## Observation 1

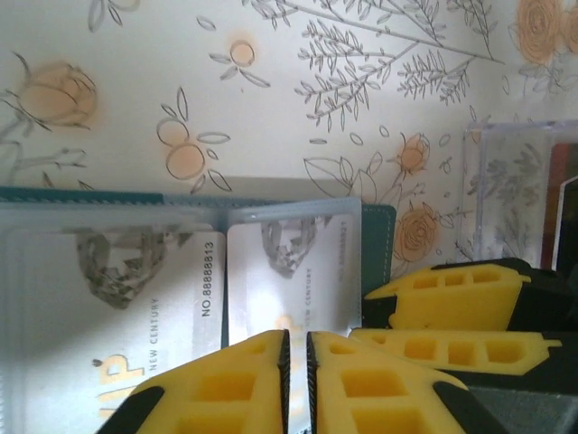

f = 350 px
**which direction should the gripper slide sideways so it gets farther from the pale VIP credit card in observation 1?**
right

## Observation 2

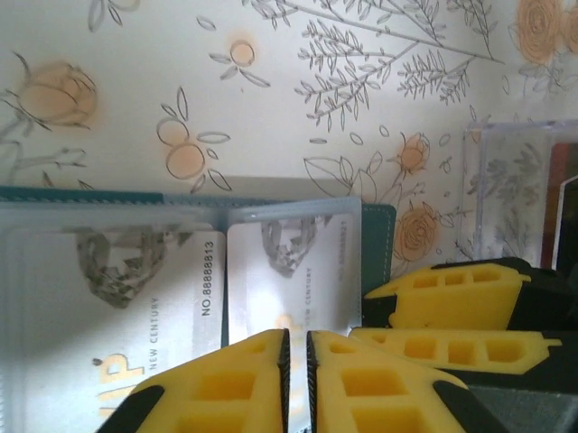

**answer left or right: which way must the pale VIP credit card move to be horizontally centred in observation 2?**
right

